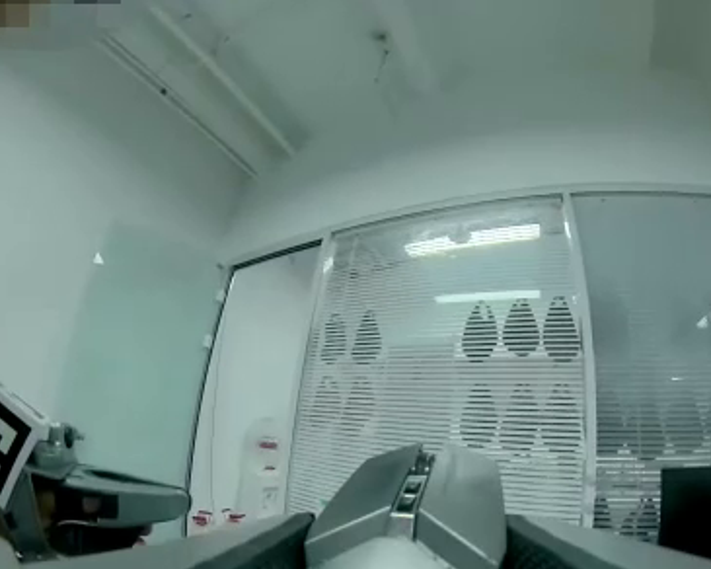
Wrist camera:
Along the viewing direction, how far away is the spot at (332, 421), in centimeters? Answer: 120.1 centimeters
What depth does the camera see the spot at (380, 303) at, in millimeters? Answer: 1370 millimeters
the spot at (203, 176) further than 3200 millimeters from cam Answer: nope
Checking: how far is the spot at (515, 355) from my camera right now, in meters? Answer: 0.950 meters
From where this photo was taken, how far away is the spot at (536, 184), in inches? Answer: 47.8 inches
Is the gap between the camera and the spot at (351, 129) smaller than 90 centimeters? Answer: nope
